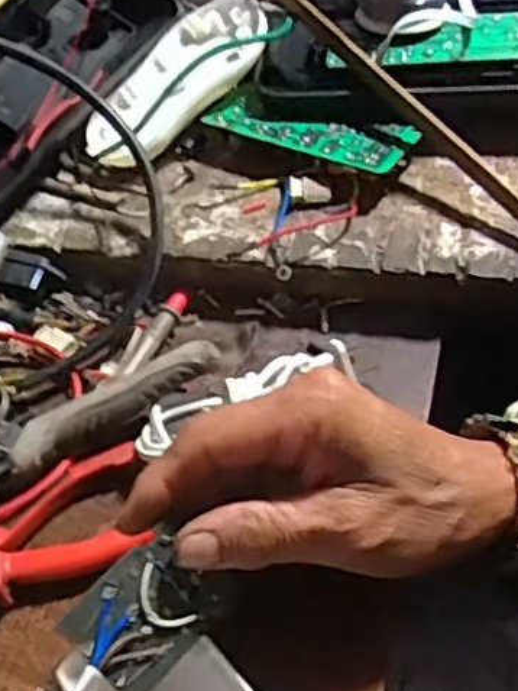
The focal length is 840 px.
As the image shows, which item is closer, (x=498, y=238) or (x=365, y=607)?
(x=365, y=607)

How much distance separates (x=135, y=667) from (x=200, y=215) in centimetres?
24.8

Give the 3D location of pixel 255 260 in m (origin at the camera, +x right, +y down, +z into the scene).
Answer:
(-0.001, -0.042, 0.428)

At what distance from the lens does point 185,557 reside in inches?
11.45

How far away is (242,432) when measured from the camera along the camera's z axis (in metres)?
0.291

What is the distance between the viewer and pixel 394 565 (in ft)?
0.965

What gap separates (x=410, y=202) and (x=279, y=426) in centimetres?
19.7

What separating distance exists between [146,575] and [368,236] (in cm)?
21.6

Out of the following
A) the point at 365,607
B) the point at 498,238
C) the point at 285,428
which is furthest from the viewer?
the point at 498,238

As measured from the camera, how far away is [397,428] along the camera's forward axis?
0.300 m

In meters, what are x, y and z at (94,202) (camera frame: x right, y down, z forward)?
(-0.087, -0.076, 0.470)

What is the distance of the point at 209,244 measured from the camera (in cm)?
44.1

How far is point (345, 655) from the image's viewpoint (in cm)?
31.6

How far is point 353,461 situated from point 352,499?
0.043 feet

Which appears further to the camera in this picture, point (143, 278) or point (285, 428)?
point (143, 278)

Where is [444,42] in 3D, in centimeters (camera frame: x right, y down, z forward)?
(10.5, -16.7, 47.7)

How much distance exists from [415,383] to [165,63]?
245 mm

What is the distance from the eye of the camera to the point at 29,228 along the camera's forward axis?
0.466m

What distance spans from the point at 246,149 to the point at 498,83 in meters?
0.139

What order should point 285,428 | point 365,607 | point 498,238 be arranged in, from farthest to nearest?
1. point 498,238
2. point 365,607
3. point 285,428

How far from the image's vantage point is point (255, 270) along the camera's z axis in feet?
1.406

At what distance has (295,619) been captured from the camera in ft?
1.043
